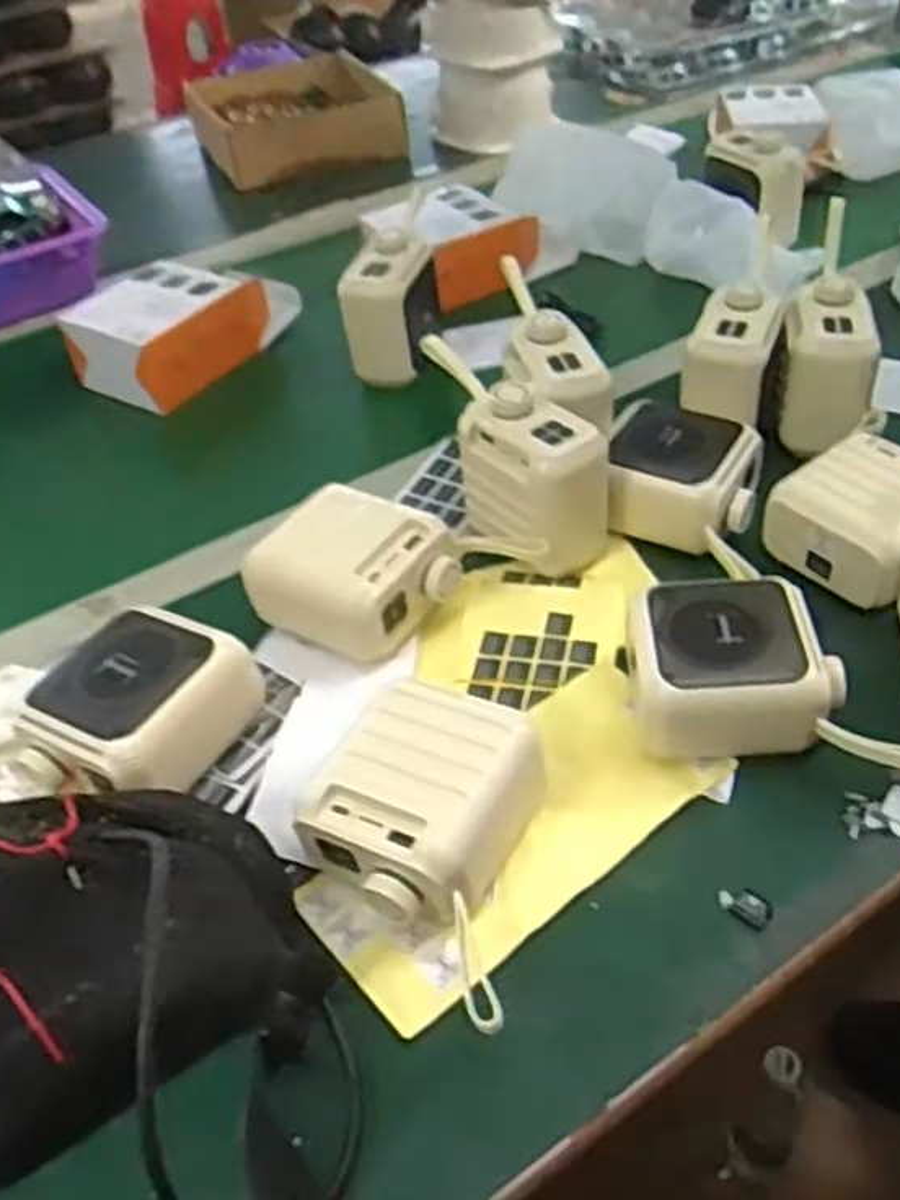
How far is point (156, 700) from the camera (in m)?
0.48
